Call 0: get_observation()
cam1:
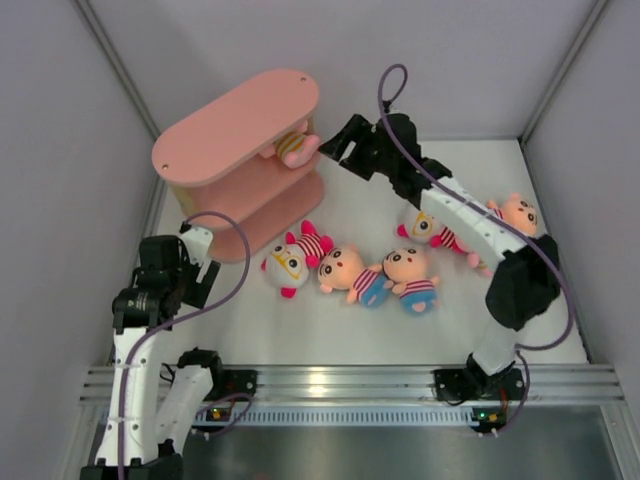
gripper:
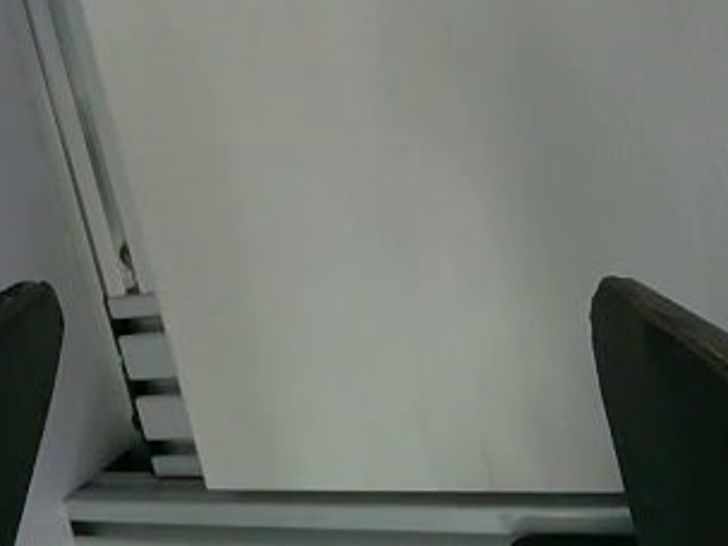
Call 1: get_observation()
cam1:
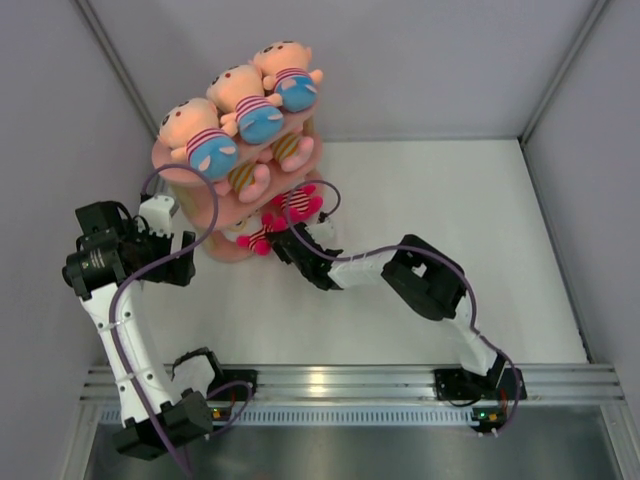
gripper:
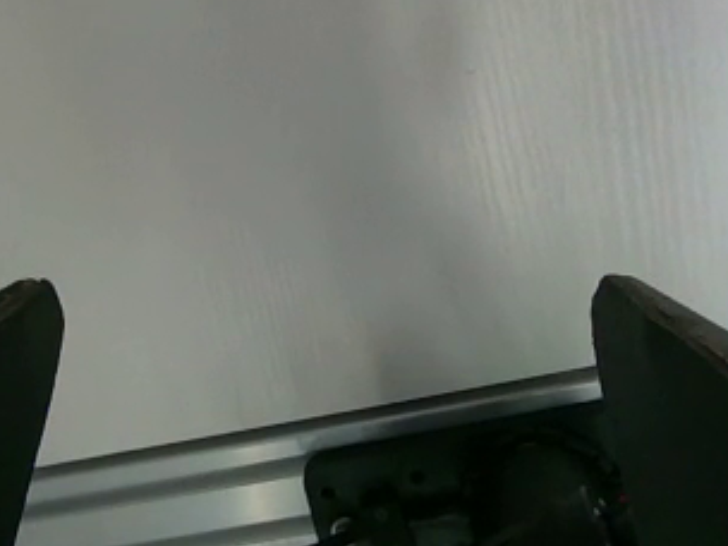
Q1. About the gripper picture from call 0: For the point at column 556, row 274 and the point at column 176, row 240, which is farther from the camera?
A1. point at column 176, row 240

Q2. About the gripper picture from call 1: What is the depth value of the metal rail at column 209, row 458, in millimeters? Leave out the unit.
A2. 427

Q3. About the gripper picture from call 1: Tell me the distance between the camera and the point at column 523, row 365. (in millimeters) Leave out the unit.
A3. 412

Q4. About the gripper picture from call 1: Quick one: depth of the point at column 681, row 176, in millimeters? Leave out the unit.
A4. 384

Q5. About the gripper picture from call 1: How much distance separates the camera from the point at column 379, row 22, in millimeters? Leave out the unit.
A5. 365

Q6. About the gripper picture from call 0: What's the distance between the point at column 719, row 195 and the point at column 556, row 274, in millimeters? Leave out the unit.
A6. 57

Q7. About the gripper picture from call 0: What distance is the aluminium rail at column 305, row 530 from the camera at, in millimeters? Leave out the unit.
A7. 391

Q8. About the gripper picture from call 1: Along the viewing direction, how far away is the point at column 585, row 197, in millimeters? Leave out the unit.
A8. 388

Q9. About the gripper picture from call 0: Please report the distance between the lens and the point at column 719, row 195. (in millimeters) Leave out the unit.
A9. 288

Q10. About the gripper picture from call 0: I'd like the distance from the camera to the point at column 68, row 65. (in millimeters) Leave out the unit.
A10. 382

